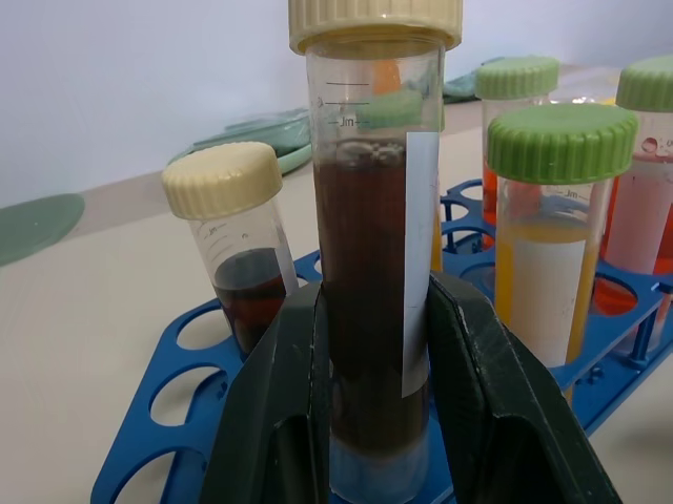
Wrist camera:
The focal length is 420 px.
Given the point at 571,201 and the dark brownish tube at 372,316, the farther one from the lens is the point at 571,201.
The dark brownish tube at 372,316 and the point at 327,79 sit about 1.8 inches from each other.
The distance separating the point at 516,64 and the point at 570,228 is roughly 3.9 inches.
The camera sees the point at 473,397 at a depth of 2.5 inches.
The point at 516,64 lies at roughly 6.9 inches from the camera.
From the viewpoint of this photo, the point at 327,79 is 2.9 inches away.
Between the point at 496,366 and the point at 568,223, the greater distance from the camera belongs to the point at 568,223.
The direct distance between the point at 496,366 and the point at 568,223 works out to 2.6 inches.
